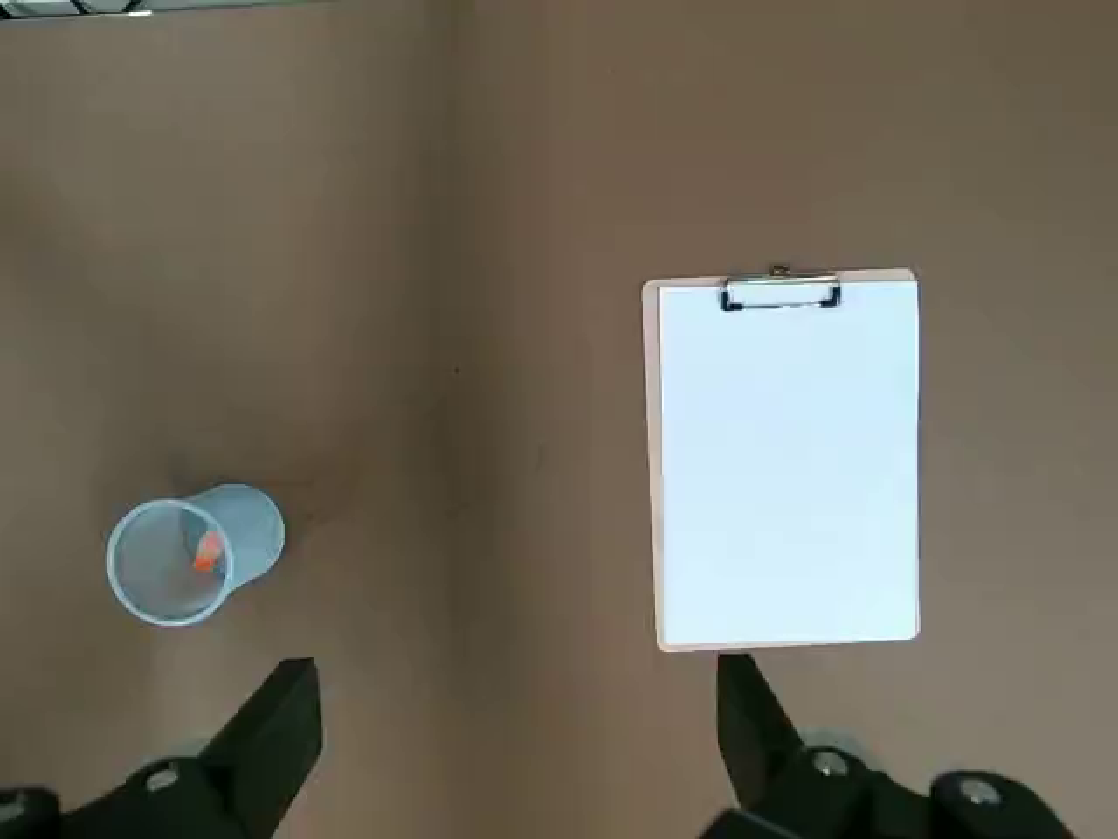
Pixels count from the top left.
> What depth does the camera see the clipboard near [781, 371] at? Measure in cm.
It's roughly 55.8cm from the lens.
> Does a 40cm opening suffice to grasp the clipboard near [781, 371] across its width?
Yes.
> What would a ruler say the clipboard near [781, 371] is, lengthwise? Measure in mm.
It's 317mm long.
